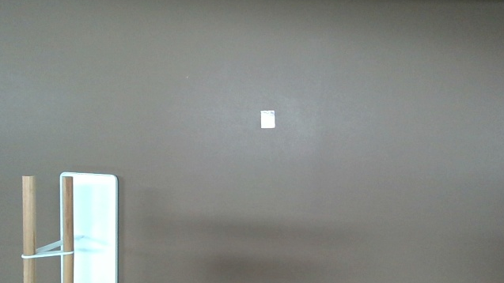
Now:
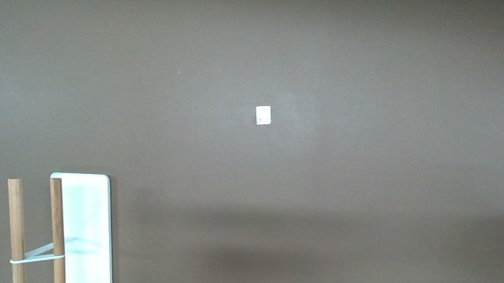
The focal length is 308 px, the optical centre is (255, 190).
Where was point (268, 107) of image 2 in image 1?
[272, 112]
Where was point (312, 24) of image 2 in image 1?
[316, 34]
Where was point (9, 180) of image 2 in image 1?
[24, 177]
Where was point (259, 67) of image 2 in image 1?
[264, 73]
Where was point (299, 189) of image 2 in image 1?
[301, 191]
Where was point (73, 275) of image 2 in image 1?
[79, 273]
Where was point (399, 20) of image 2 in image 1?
[398, 31]
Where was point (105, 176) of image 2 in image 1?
[114, 176]
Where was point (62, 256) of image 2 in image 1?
[72, 252]
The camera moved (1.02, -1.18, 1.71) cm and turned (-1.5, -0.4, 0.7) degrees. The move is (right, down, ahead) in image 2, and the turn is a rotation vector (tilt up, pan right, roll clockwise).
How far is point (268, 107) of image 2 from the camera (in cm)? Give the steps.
Same point in image 1: (272, 112)
Lens distortion: small
Without the rotation = (272, 112) rotated by (1.5, 0.4, -0.7) degrees = (273, 103)
Shift in x = 273 - 268 = 5 px, too small to triangulate
Estimated depth ~ 52.3 cm
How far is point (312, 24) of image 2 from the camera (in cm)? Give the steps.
Same point in image 1: (316, 34)
Lens distortion: small
Without the rotation = (316, 34) rotated by (1.5, 0.4, -0.7) degrees = (317, 23)
Shift in x = 317 - 312 = 5 px, too small to triangulate
Estimated depth ~ 50.4 cm
